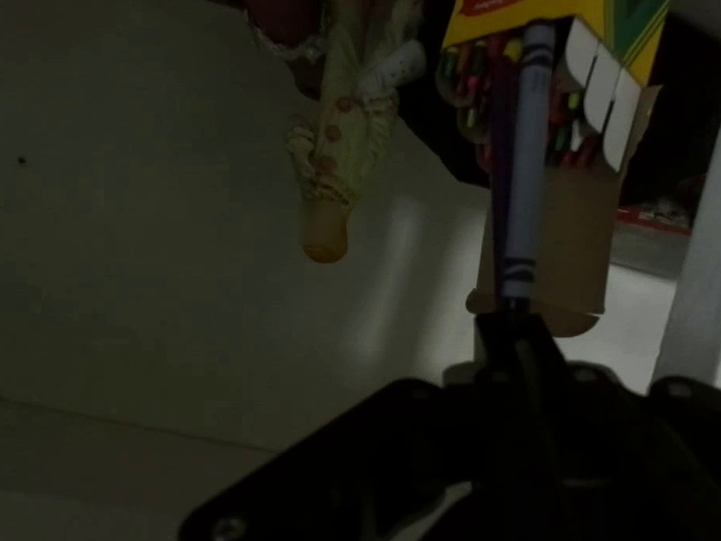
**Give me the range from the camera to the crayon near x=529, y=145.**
About 17.1 cm.

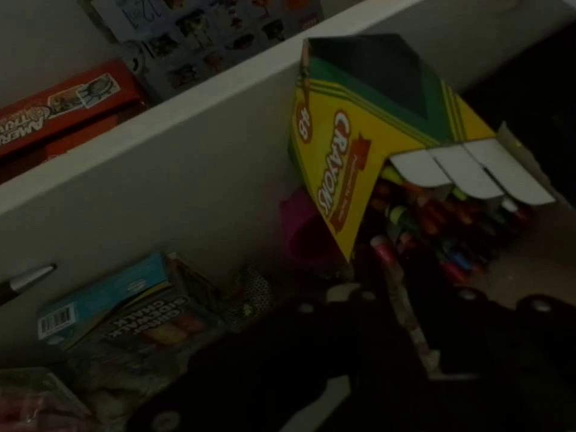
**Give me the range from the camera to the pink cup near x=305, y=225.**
About 27.3 cm.

